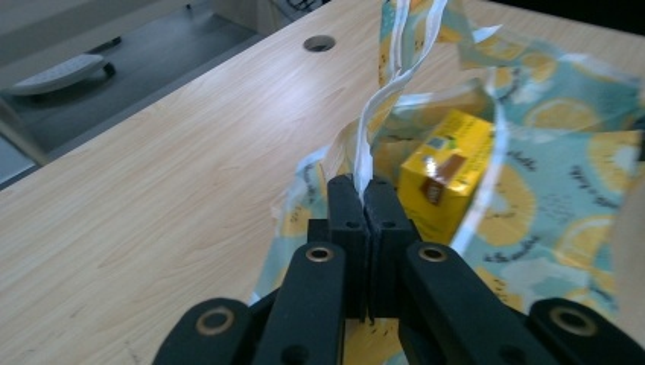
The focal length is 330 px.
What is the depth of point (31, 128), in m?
1.395
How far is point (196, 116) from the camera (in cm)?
41.5
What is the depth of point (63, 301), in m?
0.277
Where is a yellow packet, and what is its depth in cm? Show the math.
Location: (444, 168)
Endpoints: (408, 159), (475, 189)
Span in pixels = √((475 − 408)² + (189 − 159)²) = 73 px
True span ≈ 4.0 cm
Depth = focal length × true span ÷ span in pixels = 330 × 4.0 ÷ 73 = 18.1 cm
